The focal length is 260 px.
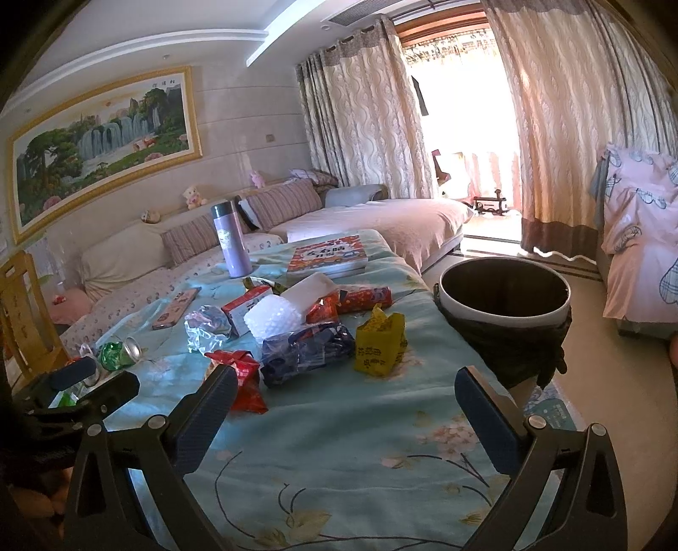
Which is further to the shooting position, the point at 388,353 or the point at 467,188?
the point at 467,188

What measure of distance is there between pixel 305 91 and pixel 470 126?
1993 mm

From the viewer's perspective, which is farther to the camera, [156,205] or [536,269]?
[156,205]

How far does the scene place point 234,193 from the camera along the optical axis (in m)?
2.242

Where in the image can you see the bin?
(504, 314)

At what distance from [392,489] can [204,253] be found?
1.955 m

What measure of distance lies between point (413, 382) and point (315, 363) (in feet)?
0.317

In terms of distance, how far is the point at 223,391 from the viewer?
0.091 meters

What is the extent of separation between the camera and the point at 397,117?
183.9cm

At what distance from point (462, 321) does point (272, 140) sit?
2.847 m

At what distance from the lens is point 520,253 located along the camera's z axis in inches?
63.24

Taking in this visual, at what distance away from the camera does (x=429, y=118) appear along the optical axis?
2.700 m

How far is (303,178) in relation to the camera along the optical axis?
2.473 metres

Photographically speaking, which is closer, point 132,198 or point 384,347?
point 384,347

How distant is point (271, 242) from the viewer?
1697 millimetres

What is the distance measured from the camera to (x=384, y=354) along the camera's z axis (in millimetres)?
244

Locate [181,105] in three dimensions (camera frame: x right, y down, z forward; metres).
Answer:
(-1.523, -1.736, 1.613)

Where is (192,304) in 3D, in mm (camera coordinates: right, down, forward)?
(-350, 31, 530)
